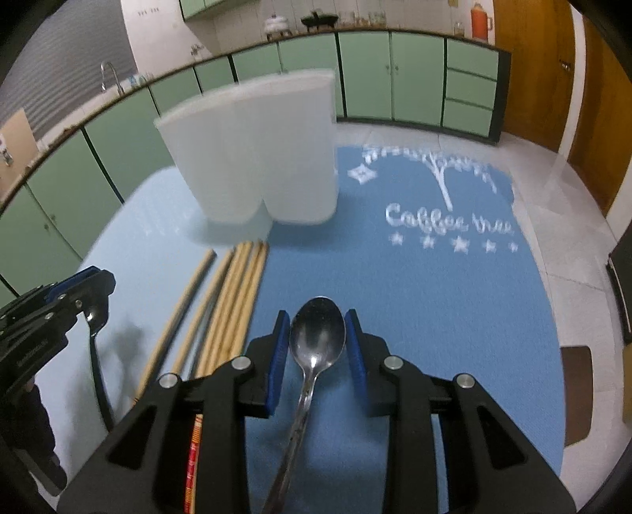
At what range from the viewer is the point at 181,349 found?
15.1 centimetres

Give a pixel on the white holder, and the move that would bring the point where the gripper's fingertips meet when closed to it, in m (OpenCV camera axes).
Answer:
(257, 146), offset (-0.044, -0.118, 0.030)

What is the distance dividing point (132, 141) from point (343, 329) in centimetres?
158.6

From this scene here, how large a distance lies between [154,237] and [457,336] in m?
0.32

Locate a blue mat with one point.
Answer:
(434, 285)

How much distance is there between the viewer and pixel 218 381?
66 millimetres

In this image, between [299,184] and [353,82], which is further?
[353,82]

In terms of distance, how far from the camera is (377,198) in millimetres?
228

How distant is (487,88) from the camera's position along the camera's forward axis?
1.00 meters

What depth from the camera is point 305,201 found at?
198mm

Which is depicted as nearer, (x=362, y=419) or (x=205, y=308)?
(x=362, y=419)

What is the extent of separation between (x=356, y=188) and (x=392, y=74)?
162.4 centimetres

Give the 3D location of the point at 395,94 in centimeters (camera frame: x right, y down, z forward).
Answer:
(55.4, -115.9, 135.9)

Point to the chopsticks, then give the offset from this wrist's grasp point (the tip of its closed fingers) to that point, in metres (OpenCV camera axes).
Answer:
(229, 300), offset (-0.067, -0.005, 0.043)

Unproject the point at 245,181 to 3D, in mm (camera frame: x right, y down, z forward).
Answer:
(-64, -69, 204)

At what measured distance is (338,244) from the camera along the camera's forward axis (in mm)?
198

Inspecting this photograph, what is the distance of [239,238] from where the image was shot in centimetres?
22.0

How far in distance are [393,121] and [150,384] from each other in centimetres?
192.5

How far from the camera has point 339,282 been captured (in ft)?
0.57

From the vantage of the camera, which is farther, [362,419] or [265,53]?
[265,53]

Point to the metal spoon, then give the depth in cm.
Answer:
(316, 336), 11.4 cm
